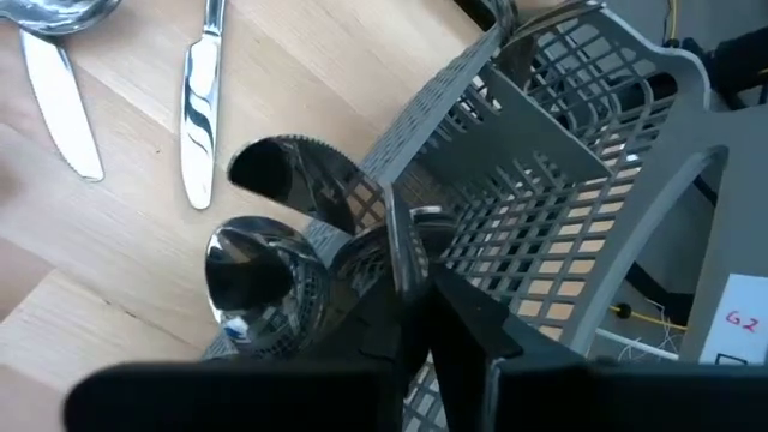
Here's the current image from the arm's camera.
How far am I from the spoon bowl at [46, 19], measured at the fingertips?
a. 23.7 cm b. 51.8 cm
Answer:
a. 23.7 cm
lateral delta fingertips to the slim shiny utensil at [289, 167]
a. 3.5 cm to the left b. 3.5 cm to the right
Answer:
a. 3.5 cm to the left
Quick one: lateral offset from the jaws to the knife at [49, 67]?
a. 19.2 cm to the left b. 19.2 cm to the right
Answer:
a. 19.2 cm to the left
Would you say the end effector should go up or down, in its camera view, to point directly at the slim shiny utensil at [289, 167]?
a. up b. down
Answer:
a. up
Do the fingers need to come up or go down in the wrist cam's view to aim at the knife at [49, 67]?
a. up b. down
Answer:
a. up
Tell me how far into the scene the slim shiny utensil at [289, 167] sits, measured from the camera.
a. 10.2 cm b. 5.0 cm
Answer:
a. 10.2 cm
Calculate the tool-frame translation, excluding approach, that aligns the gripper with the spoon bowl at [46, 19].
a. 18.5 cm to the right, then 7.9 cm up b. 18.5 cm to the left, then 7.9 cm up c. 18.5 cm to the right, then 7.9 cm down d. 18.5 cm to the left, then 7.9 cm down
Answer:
b. 18.5 cm to the left, then 7.9 cm up
